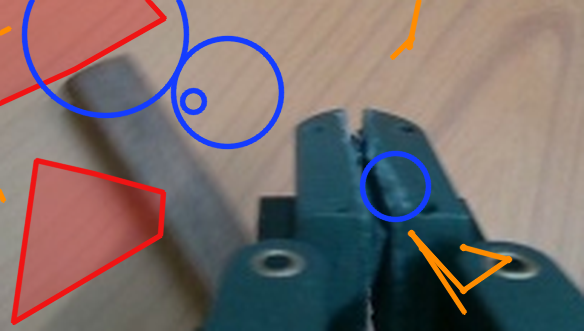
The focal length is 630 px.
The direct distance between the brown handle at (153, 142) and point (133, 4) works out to 44 millimeters.
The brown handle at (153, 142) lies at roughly 134 millimeters from the camera.
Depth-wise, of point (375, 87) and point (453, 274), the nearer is point (453, 274).
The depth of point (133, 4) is 157 millimeters.
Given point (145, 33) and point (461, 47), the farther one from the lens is point (461, 47).
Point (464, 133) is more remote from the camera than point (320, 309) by 105 millimeters.
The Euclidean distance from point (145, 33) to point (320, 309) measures 109 millimeters.
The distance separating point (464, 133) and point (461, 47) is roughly 32 millimeters.
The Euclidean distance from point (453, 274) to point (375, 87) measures 100 millimeters.
